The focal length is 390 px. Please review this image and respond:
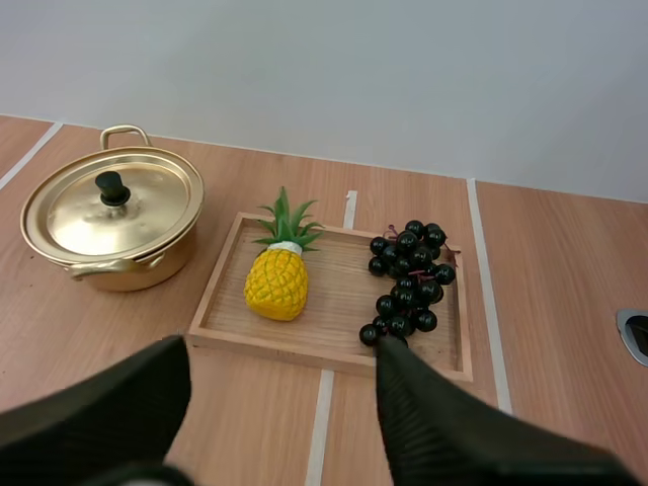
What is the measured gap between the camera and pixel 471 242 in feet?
1.581

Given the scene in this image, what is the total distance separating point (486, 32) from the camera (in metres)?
0.409

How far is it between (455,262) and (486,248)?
0.069 meters

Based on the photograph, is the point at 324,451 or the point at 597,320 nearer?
the point at 324,451

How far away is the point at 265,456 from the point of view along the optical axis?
1.048ft

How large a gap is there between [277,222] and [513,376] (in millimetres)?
276

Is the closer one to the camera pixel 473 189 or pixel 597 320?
pixel 597 320

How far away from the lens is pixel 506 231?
498mm

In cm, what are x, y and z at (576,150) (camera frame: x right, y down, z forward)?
(31.9, -12.4, 50.0)

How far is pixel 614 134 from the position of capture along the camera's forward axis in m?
0.476

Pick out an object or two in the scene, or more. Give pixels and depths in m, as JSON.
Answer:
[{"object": "yellow toy pineapple", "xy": [275, 285], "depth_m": 0.350}, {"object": "wooden tray", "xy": [334, 305], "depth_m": 0.405}]

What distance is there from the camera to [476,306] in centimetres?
42.4

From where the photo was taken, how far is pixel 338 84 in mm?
477

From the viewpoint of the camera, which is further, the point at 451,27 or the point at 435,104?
the point at 435,104

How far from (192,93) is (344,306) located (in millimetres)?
345

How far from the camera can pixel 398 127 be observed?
0.511 metres

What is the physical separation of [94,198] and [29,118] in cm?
32.8

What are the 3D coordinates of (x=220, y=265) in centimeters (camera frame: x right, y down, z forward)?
(-11.3, 2.0, 41.0)
